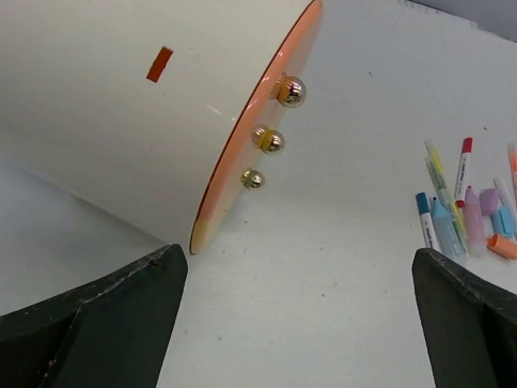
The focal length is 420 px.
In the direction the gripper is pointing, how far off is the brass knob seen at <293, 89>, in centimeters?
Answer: 17.6 centimeters.
